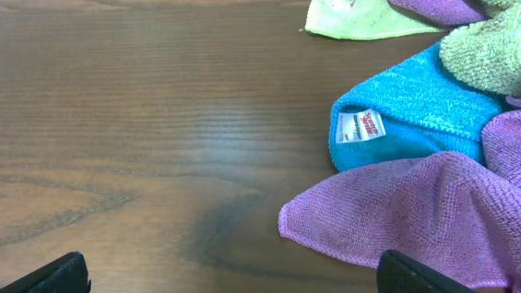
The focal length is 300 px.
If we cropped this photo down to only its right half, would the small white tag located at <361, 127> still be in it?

yes

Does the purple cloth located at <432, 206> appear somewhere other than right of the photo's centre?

no

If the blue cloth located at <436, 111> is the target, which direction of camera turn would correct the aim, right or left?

right

